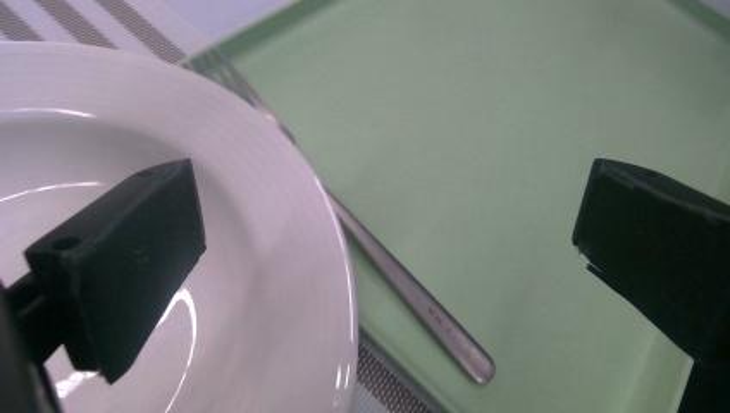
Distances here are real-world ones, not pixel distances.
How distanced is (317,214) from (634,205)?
98mm

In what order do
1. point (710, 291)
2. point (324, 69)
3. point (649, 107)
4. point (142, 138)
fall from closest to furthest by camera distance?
point (710, 291)
point (142, 138)
point (324, 69)
point (649, 107)

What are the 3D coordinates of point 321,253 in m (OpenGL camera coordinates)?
(-0.015, -0.017, -0.135)

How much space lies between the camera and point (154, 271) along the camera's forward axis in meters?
0.070

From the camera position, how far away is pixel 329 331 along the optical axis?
4.90 inches

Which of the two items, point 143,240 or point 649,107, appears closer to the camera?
point 143,240

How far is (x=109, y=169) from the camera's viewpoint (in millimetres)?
152

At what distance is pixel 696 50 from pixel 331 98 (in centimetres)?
30.9

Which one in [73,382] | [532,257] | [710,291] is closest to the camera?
[710,291]

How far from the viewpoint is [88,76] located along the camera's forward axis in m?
0.147

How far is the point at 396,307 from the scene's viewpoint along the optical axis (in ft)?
0.537

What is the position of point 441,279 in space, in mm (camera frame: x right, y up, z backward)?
(36, -34, -173)

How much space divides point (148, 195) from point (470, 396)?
14.4cm

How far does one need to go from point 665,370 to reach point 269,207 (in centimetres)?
19.5

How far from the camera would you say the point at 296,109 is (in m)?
0.198

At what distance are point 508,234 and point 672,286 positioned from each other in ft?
0.414

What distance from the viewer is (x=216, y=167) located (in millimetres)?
147

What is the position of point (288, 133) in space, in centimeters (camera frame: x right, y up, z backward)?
(-3.8, 3.7, -18.9)

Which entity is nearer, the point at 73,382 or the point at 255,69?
the point at 73,382

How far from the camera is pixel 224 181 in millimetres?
146

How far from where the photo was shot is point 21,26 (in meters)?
0.186

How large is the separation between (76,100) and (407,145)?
14.8 centimetres
